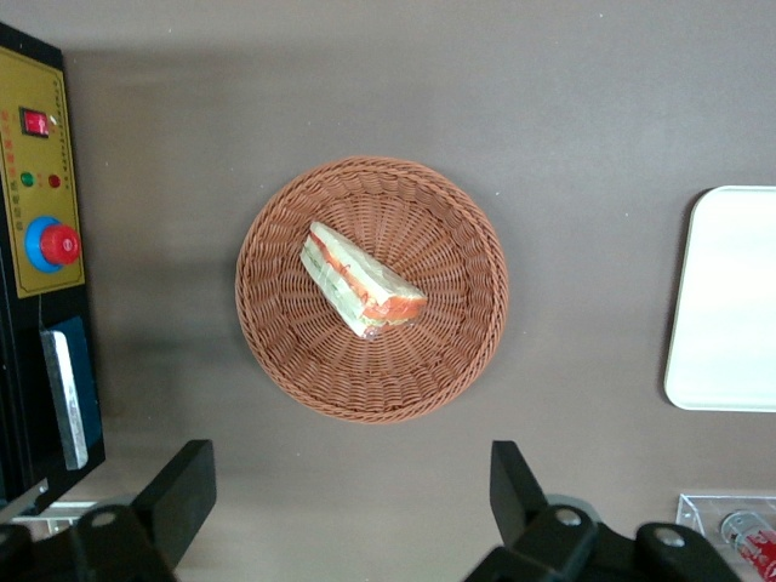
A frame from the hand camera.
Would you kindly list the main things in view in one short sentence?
In view are a woven basket, a sandwich, a white tray, a black box with a yellow control panel, a red and silver can in a clear container, and black gripper parts.
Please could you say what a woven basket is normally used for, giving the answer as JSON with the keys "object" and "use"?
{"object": "woven basket", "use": "holding or serving items such as food"}
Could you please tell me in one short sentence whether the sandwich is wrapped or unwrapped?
The sandwich appears to be wrapped in clear plastic.
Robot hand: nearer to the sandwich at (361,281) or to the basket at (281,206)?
the sandwich
